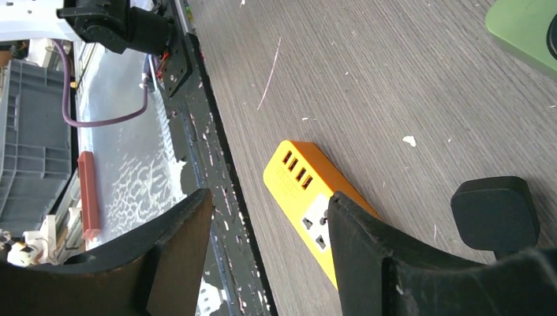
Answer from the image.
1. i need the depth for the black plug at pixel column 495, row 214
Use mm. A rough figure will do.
170 mm.
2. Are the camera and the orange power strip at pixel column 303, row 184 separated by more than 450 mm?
No.
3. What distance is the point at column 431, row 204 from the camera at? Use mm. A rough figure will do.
230 mm.
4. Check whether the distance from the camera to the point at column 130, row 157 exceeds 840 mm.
No.
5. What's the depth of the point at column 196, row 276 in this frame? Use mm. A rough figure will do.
121 mm.
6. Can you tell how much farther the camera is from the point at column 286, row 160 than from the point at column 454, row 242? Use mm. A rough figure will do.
78 mm.
